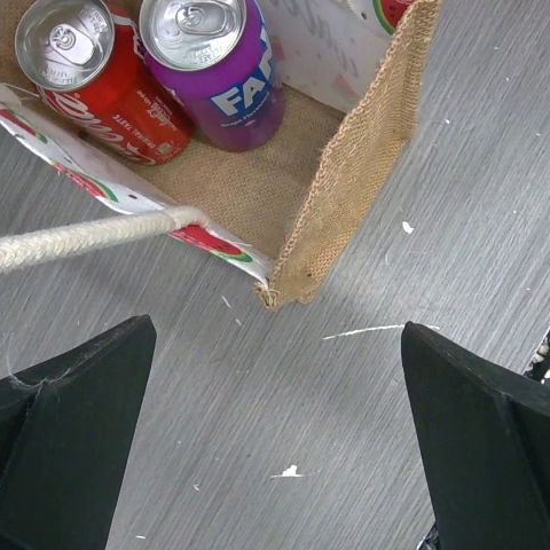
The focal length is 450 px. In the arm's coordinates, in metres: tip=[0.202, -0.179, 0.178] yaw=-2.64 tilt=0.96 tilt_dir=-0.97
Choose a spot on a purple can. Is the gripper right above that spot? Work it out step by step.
Purple can: pixel (207, 46)
Where the gripper would land: (313, 317)
Offset right in the picture ≈ -0.043 m
Offset up in the picture ≈ 0.132 m
Picture right, in the arm's axes = (cos(yaw), sin(yaw)) = (cos(-2.64), sin(-2.64)) = (-0.877, -0.481)
Picture up, in the arm's axes = (-sin(yaw), cos(yaw)) = (0.481, -0.877)
Move = offset right × picture right + offset up × picture up = -0.043 × (-0.877, -0.481) + 0.132 × (0.481, -0.877) = (0.101, -0.095) m
Target = tip + move = (0.202, -0.179) + (0.101, -0.095) = (0.303, -0.274) m
Distance to move = √(0.101² + (-0.095)²) = 0.139 m
Lined up (within 0.02 m)? 0.139 ≥ 0.02, so no
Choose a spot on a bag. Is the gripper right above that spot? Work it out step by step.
Bag: pixel (287, 203)
Where the gripper would land: (313, 317)
Offset right in the picture ≈ -0.018 m
Offset up in the picture ≈ 0.079 m
Picture right, in the arm's axes = (cos(yaw), sin(yaw)) = (cos(-2.64), sin(-2.64)) = (-0.877, -0.481)
Picture up, in the arm's axes = (-sin(yaw), cos(yaw)) = (0.481, -0.877)
Move = offset right × picture right + offset up × picture up = -0.018 × (-0.877, -0.481) + 0.079 × (0.481, -0.877) = (0.054, -0.061) m
Target = tip + move = (0.202, -0.179) + (0.054, -0.061) = (0.256, -0.240) m
Distance to move = √(0.054² + (-0.061)²) = 0.081 m
Lined up (within 0.02 m)? 0.081 ≥ 0.02, so no
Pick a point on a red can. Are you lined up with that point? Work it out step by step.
Red can: pixel (78, 46)
Where the gripper would land: (313, 317)
Offset right in the picture ≈ -0.109 m
Offset up in the picture ≈ 0.136 m
Picture right, in the arm's axes = (cos(yaw), sin(yaw)) = (cos(-2.64), sin(-2.64)) = (-0.877, -0.481)
Picture up, in the arm's axes = (-sin(yaw), cos(yaw)) = (0.481, -0.877)
Move = offset right × picture right + offset up × picture up = -0.109 × (-0.877, -0.481) + 0.136 × (0.481, -0.877) = (0.161, -0.067) m
Target = tip + move = (0.202, -0.179) + (0.161, -0.067) = (0.363, -0.246) m
Distance to move = √(0.161² + (-0.067)²) = 0.174 m
Lined up (within 0.02 m)? 0.174 ≥ 0.02, so no
